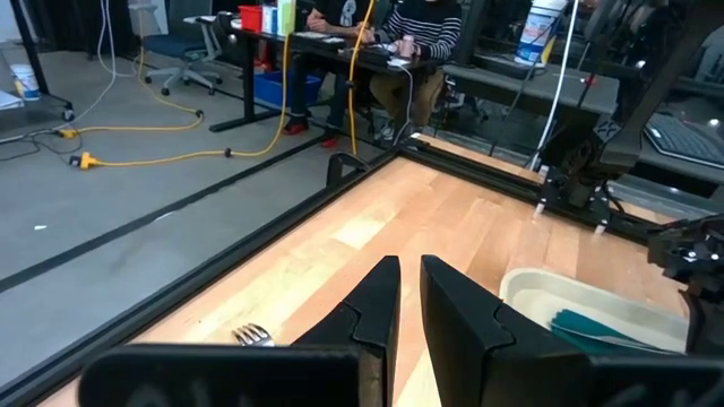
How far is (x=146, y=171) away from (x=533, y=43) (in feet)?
7.471

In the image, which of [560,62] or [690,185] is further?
[560,62]

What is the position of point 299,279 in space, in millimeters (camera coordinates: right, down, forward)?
(-82, 89, 455)

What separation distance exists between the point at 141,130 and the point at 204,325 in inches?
118.52

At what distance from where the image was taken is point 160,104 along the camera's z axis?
336.7cm

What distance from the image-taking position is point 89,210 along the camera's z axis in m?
1.902

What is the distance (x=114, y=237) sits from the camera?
1750 mm

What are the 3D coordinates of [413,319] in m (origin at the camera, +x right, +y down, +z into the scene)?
(0.056, 0.130, 0.427)

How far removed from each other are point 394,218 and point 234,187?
1937 mm

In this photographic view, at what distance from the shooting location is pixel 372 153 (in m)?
3.202

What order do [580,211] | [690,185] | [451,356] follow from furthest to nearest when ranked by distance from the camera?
[690,185] > [580,211] > [451,356]

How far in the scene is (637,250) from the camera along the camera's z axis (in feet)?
2.088

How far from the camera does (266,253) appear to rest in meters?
0.484

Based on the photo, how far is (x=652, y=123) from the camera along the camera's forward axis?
3.616 ft

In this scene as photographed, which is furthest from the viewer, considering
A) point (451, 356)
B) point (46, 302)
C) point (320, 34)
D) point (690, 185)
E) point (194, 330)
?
point (320, 34)

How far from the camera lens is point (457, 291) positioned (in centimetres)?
7.9

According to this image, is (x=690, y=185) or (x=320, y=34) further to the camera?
(x=320, y=34)

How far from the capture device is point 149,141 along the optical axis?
105.97 inches

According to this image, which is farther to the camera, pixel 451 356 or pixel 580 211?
pixel 580 211

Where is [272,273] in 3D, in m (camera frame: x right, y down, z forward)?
(-0.117, 0.082, 0.457)

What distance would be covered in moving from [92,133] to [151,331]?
2980 mm

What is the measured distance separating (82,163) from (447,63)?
2328mm

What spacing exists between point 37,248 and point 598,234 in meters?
2.120
